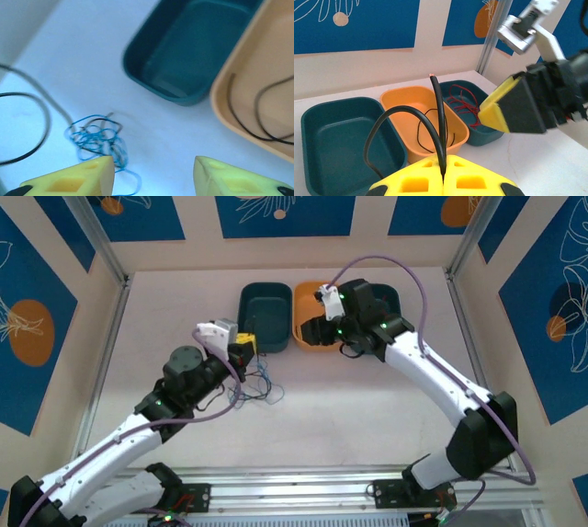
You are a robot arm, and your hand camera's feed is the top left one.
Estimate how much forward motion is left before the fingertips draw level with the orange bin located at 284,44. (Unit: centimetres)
~24.1 centimetres
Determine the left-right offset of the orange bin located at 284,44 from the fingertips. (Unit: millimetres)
right by 208 millimetres
